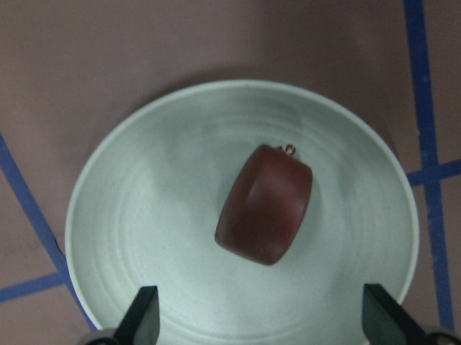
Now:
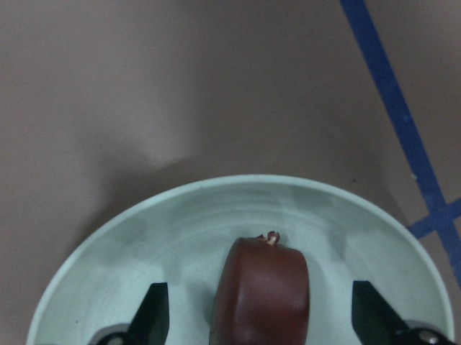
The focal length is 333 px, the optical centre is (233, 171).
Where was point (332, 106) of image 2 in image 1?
[366, 54]
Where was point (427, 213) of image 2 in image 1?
[419, 168]
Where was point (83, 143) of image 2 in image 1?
[153, 34]
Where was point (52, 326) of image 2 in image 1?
[96, 178]
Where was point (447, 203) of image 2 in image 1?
[439, 163]
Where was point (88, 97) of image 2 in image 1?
out of view
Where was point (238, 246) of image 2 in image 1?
[260, 149]
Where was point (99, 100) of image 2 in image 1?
out of view
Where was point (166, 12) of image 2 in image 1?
out of view
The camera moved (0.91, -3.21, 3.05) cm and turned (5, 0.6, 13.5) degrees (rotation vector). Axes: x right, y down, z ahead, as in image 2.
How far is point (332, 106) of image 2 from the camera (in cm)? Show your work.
Match in image 1: (366, 54)
Lens distortion: small
With the camera's turn undone = (366, 54) rotated by (-5, -0.6, -13.5) degrees = (332, 60)
Parallax in y = 60 − 106 = -46 px
Pixels from centre = 60 − 171 = -111 px
Depth = (focal length × move down − pixels from centre × move ahead) ÷ parallax = (333 × (-3.21) − (-111) × 3.05) ÷ (-46) = (-1068.93 − (-338.55)) ÷ (-46) = -730.38 ÷ (-46) = 15.9 cm
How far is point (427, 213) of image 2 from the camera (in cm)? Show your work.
Match in image 1: (419, 168)
Lens distortion: small
With the camera's turn undone = (419, 168) rotated by (-5, -0.6, -13.5) degrees = (412, 154)
Parallax in y = 154 − 213 = -59 px
Pixels from centre = 154 − 171 = -17 px
Depth = (focal length × move down − pixels from centre × move ahead) ÷ parallax = (333 × (-3.21) − (-17) × 3.05) ÷ (-59) = (-1068.93 − (-51.85)) ÷ (-59) = -1017.08 ÷ (-59) = 17.2 cm
